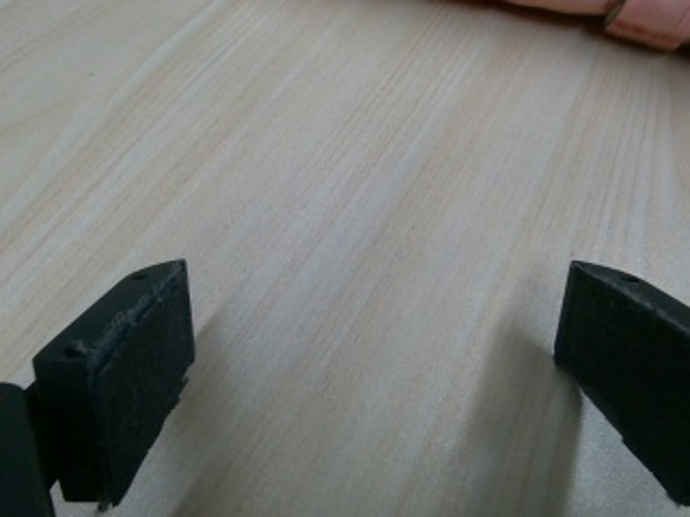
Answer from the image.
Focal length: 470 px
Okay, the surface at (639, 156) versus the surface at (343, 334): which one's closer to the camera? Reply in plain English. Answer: Should be the surface at (343, 334).
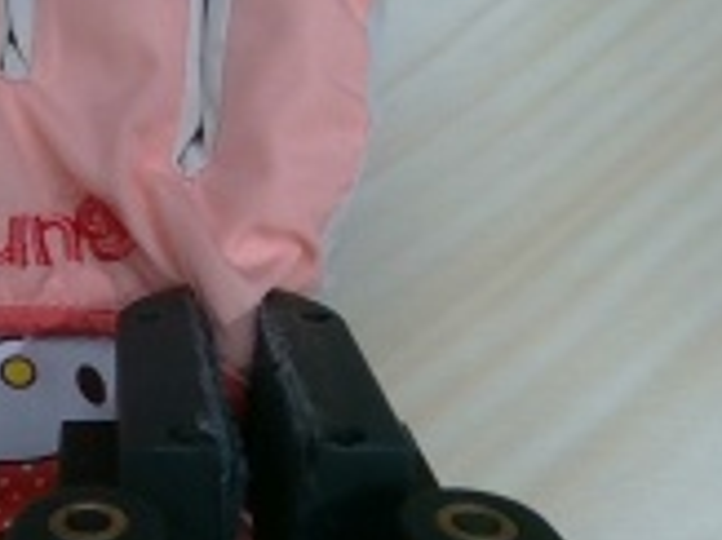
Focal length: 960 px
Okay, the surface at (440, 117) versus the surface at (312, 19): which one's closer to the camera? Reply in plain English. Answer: Should be the surface at (312, 19).
